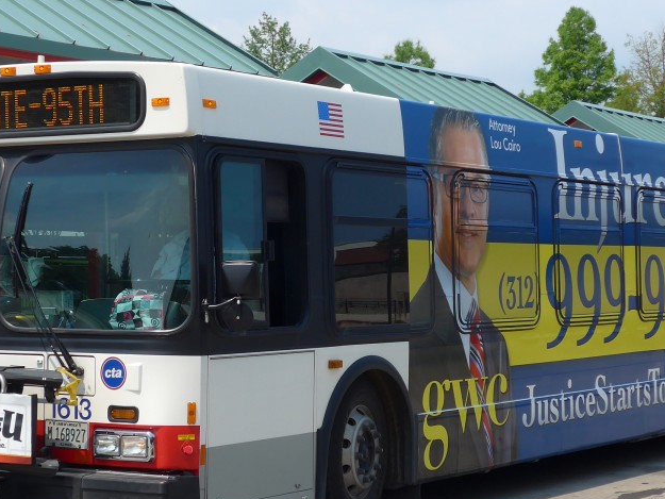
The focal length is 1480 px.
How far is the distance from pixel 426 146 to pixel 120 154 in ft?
9.25

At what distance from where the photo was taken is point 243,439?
8.62m

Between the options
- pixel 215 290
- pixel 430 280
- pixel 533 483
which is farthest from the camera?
pixel 533 483

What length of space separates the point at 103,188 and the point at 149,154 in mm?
339

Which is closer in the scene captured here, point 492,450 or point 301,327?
point 301,327

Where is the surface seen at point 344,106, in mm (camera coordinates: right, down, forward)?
(76, -938, 9733)

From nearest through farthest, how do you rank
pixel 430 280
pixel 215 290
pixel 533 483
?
1. pixel 215 290
2. pixel 430 280
3. pixel 533 483

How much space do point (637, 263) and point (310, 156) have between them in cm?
516

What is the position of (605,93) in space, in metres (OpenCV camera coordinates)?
(11.92, -6.82, 64.84)

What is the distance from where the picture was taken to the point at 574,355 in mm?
12351

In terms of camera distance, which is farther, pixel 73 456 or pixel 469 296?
pixel 469 296

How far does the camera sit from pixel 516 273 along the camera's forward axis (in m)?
11.6

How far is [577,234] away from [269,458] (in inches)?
182

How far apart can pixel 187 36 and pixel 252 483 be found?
1076cm

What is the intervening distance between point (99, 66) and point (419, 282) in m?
2.96

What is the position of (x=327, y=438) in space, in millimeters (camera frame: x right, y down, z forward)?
(-34, 1195, 9297)

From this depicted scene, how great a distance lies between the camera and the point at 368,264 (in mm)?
9791

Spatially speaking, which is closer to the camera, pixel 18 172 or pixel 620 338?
pixel 18 172

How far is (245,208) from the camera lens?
875 cm

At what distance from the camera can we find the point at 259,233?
29.1 feet

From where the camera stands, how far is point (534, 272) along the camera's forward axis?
11.8 meters

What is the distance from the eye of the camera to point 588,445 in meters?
12.6

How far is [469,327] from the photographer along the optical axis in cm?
1093
